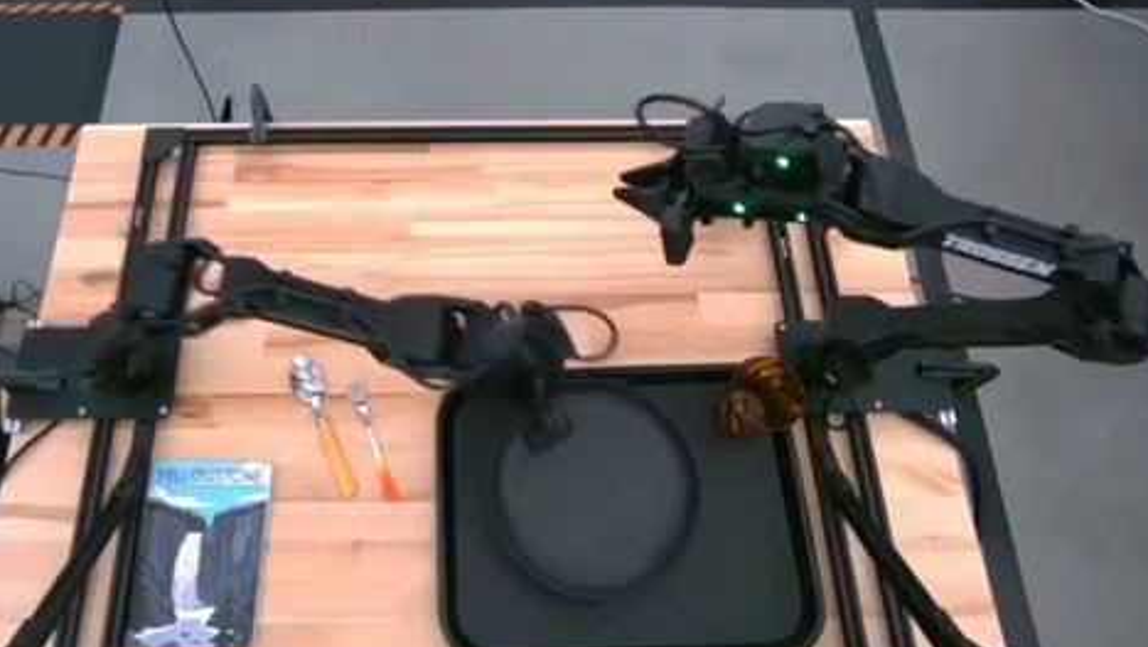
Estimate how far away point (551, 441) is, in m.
0.842
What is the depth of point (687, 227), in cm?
75.0
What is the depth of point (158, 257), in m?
0.712
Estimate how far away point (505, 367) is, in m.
0.775
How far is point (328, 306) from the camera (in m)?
0.726
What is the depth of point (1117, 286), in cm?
71.5
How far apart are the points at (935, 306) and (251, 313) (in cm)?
71.9
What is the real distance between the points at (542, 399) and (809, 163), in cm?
38.1
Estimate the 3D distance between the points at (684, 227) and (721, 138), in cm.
9.5
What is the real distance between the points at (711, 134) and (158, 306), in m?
0.534
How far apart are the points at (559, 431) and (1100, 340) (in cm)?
50.3
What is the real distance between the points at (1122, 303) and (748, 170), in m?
0.347
